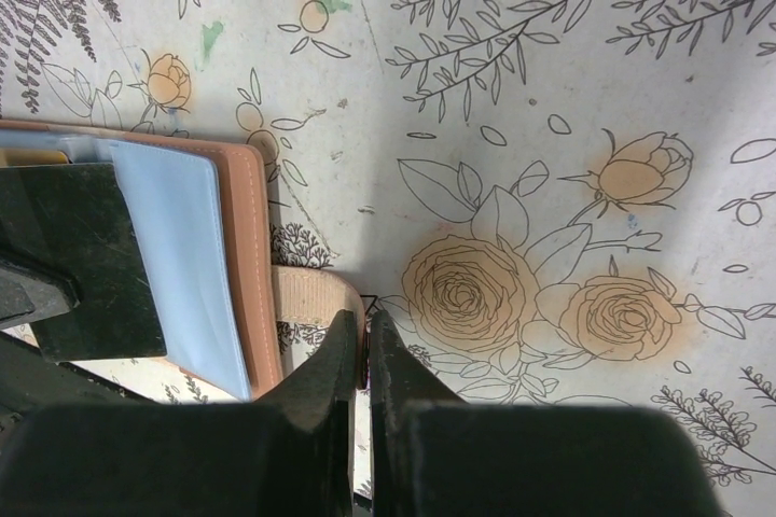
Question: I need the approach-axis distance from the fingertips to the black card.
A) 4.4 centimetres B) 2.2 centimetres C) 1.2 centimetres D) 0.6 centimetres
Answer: A

